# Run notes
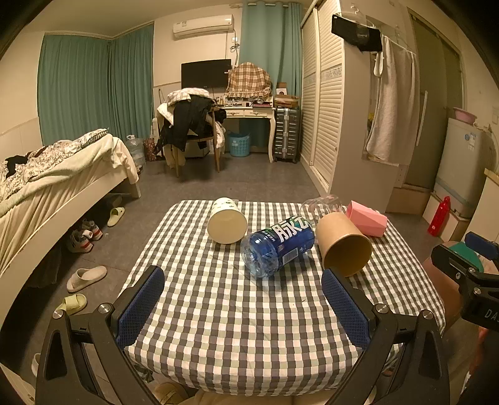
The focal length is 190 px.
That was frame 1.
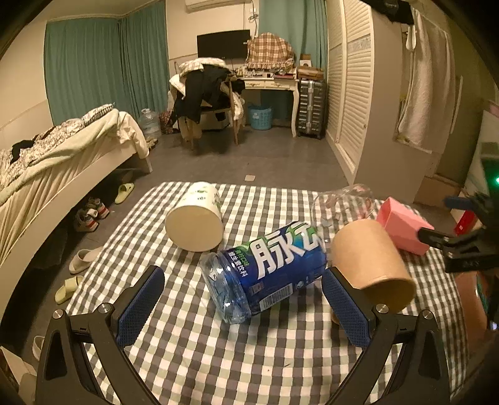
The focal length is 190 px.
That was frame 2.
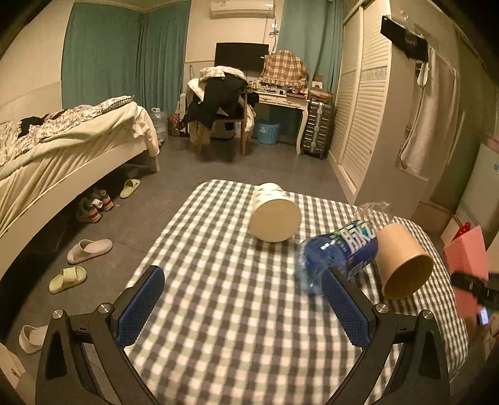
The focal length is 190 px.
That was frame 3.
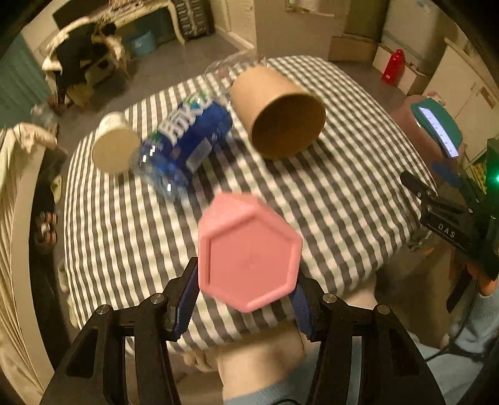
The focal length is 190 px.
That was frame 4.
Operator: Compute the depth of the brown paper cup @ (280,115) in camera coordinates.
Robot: Somewhere near 21.5 cm.
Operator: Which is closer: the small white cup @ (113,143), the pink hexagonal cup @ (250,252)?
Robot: Should be the pink hexagonal cup.
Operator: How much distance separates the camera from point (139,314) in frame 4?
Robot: Its depth is about 6.3 cm.
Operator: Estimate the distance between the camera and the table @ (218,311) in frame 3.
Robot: Close to 18.2 cm.
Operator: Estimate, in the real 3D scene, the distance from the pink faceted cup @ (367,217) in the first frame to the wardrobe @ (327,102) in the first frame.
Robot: Best guess: 152.8 cm.
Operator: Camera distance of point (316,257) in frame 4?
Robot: Depth: 17.2 cm.
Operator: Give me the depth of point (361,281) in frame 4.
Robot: 16.9 cm, roughly.
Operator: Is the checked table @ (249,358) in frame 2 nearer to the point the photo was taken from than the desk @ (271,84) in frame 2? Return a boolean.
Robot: True
